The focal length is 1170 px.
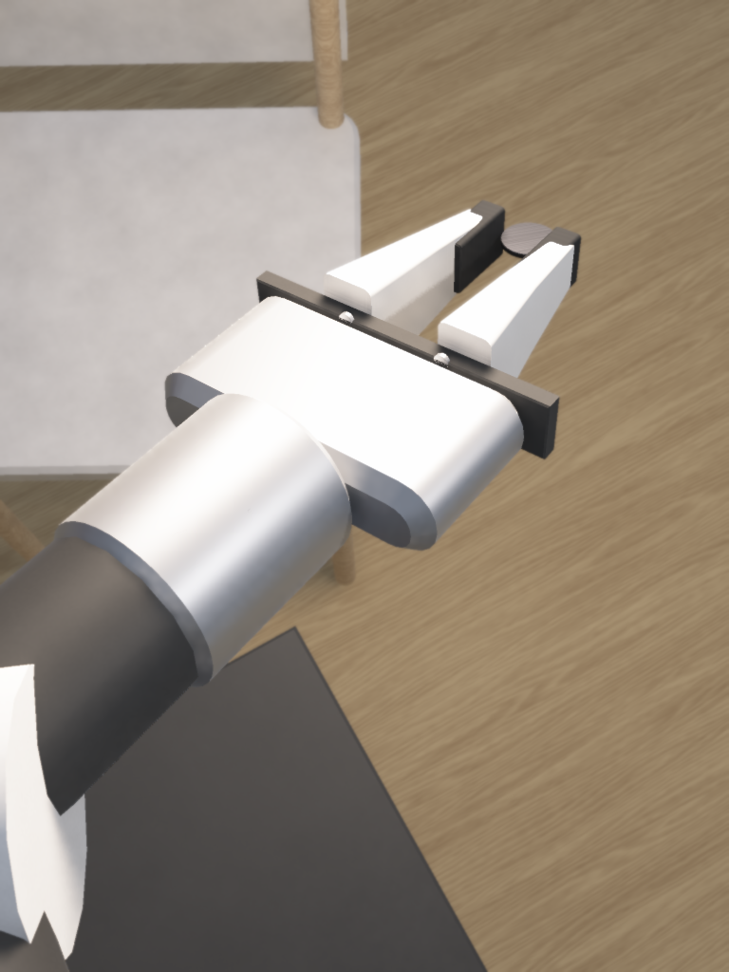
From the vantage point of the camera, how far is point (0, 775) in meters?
0.220

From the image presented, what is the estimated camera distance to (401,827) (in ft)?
1.960

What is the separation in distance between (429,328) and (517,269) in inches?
52.45

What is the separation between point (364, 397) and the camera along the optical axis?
1.043ft

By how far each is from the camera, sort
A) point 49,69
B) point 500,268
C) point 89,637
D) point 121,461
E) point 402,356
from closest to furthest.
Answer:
point 89,637, point 402,356, point 121,461, point 500,268, point 49,69

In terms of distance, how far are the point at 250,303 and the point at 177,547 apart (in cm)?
93.2

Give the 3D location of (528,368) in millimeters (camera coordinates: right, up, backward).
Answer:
(232, 166, -1653)

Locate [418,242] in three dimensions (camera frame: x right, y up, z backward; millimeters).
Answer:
(17, 76, -365)

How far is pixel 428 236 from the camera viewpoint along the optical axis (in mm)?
368

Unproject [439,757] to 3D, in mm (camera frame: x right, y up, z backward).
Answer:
(95, -343, -1473)

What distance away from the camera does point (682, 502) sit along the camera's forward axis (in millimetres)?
1583

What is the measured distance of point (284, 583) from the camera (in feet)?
0.948

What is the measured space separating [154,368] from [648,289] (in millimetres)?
840

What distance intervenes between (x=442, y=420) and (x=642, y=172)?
5.155ft

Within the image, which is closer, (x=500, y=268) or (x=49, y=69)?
(x=500, y=268)

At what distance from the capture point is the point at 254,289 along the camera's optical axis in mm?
1181

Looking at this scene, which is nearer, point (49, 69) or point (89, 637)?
point (89, 637)

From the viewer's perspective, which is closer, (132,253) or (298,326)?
(298,326)

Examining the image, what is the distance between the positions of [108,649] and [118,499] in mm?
39

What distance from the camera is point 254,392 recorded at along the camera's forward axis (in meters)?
0.321

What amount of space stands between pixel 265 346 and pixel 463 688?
1.215 metres

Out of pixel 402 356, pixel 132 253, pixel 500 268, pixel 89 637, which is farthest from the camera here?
pixel 500 268

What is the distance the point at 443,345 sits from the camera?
33.5cm
